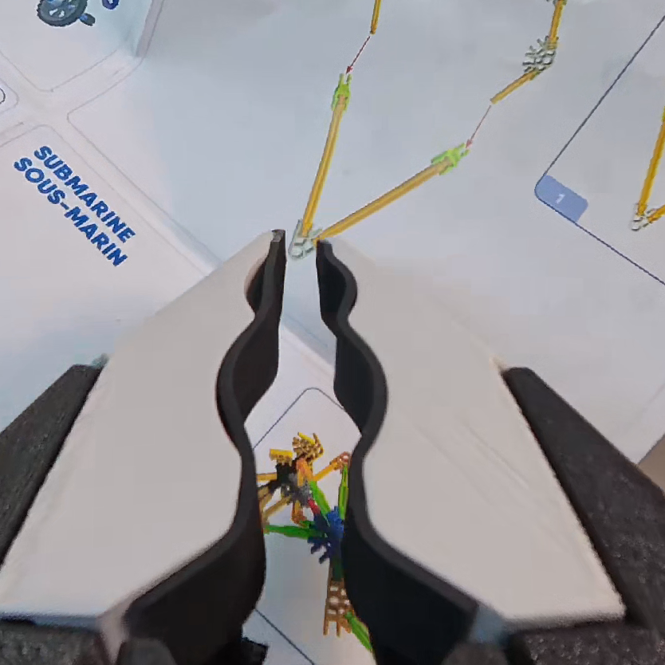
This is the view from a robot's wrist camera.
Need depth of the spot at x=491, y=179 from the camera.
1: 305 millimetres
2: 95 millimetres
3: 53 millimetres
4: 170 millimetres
4
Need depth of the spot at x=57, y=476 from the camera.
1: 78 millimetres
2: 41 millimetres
1
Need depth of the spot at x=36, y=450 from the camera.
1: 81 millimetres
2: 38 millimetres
1
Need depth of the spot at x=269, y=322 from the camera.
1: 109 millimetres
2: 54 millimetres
1
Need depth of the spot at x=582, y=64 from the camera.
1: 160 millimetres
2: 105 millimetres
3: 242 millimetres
1
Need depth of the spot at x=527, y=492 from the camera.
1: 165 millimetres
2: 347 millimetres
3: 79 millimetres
3
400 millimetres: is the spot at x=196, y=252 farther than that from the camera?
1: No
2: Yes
1
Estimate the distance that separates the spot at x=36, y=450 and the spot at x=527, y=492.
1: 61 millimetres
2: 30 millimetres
1
